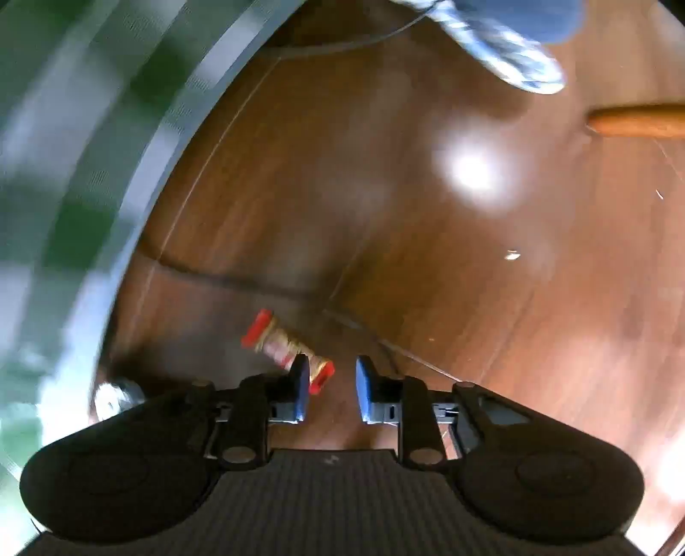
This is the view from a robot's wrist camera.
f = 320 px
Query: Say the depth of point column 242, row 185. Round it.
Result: About 0.17 metres.
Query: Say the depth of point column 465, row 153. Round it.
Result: About 0.18 metres.
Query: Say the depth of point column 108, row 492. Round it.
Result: About 0.04 metres.
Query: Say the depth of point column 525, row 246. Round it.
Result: About 0.20 metres.
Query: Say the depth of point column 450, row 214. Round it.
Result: About 0.19 metres.
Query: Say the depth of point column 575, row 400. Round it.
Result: About 0.23 metres.
